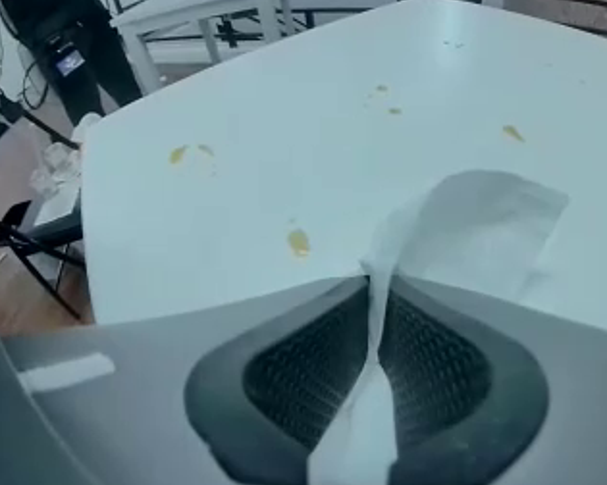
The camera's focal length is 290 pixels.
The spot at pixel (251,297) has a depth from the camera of one hundred fifty-one millimetres.
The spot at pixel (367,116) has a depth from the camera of two hundred one millimetres.
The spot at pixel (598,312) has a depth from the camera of ninety-six millimetres.
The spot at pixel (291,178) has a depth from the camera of one hundred eighty-four millimetres.
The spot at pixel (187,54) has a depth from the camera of two thousand two hundred twelve millimetres.
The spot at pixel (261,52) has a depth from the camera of three hundred eleven millimetres.
